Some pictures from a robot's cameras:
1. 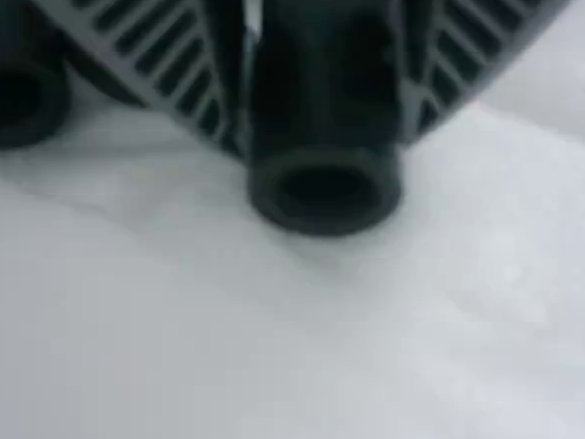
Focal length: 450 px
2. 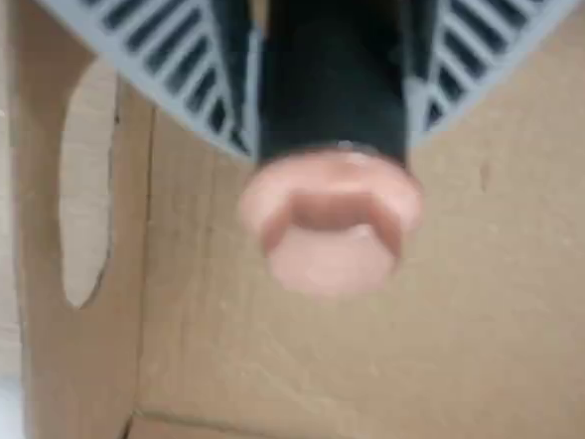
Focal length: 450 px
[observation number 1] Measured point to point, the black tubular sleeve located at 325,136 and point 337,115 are 4 millimeters apart.
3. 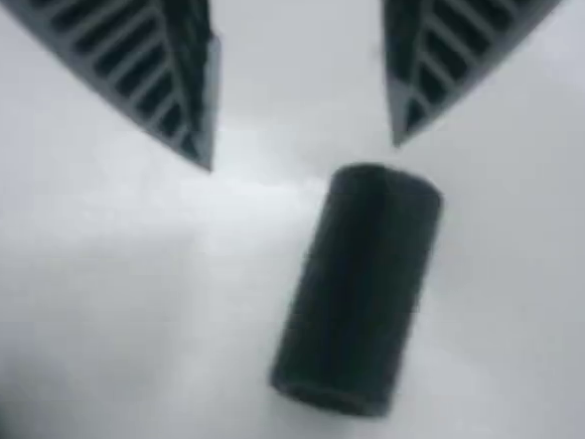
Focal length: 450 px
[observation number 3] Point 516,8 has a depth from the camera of 77 millimeters.
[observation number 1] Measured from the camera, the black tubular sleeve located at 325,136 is 83 millimeters away.
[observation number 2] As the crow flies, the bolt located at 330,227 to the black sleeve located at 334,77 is 35 millimeters.
